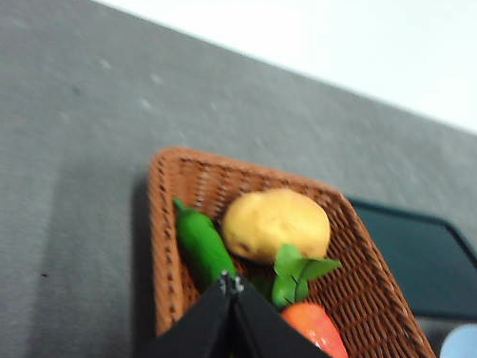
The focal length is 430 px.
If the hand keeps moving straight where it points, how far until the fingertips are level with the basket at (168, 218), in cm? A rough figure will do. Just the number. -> 15
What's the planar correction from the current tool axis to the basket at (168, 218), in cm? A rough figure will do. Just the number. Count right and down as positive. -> [-4, 4]
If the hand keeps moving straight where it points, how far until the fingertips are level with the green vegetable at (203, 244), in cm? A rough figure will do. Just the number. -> 17
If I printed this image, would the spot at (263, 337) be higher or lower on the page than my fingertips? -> lower
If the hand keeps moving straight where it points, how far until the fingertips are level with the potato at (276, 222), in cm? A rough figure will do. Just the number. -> 19
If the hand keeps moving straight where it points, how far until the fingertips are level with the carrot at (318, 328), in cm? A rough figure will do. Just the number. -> 13
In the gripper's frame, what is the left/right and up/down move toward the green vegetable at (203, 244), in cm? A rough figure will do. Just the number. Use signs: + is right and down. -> [-2, 7]
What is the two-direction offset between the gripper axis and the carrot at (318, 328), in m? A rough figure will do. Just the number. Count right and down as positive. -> [0.06, 0.11]
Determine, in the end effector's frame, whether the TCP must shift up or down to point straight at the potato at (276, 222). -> down
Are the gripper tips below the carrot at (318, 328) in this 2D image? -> no
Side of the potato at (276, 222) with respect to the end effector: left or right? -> right
